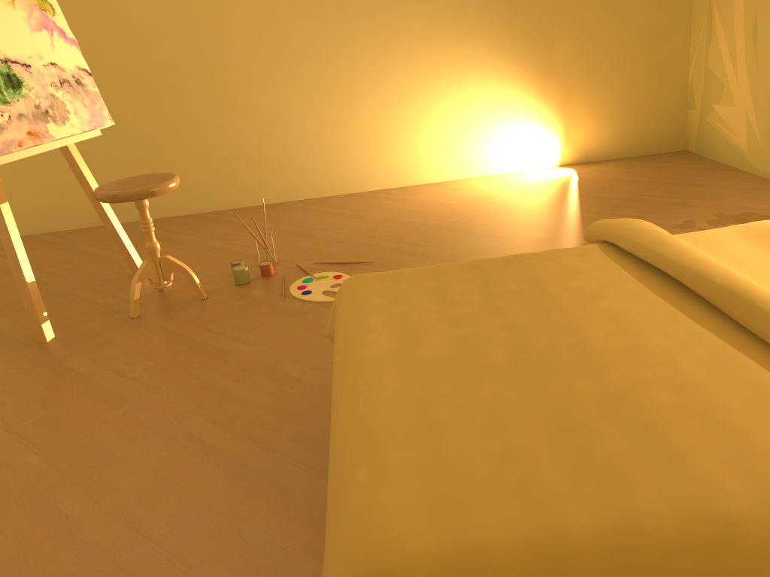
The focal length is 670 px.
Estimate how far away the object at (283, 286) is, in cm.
299.1
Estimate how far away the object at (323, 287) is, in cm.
294.1
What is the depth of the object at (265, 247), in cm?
332.8
